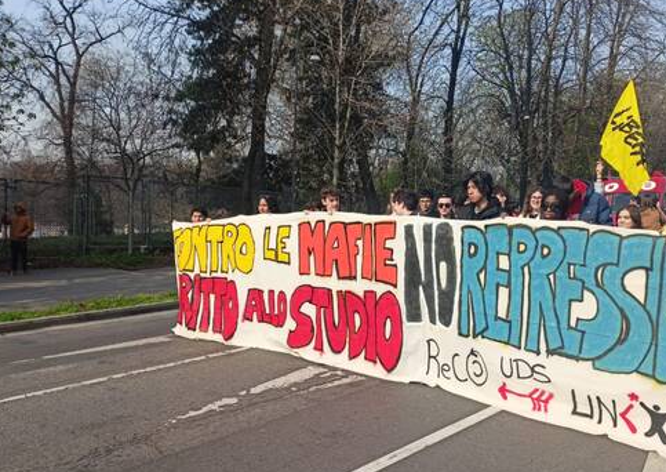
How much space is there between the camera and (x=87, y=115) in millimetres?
35707

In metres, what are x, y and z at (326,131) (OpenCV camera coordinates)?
(-0.20, -3.20, 21.53)

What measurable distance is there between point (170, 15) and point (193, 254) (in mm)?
16084

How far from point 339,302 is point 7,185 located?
45.0 feet

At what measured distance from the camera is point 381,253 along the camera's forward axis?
6.69m

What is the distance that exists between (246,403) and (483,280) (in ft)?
7.42

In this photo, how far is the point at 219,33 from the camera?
2465cm

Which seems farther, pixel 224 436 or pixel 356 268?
pixel 356 268

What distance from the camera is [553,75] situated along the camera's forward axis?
97.7ft

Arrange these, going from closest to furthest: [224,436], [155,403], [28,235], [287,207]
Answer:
[224,436] → [155,403] → [28,235] → [287,207]

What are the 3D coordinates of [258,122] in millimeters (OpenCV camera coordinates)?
(-2536, -3887, 24056)

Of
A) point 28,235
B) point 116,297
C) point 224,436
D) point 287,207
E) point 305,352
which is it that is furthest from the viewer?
point 287,207

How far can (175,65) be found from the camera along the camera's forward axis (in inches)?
925

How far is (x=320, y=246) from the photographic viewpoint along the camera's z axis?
23.8 feet

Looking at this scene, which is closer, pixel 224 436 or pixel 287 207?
pixel 224 436

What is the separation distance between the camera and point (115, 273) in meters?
17.3

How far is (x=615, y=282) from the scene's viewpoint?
499 cm

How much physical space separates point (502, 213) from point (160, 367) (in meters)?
4.41

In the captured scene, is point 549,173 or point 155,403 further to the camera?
point 549,173

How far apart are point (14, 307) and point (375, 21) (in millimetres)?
11888

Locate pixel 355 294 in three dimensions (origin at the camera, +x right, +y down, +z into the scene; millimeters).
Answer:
(220, 582, 6878)

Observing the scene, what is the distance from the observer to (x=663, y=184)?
2274 centimetres

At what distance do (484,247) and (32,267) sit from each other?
14.7 metres
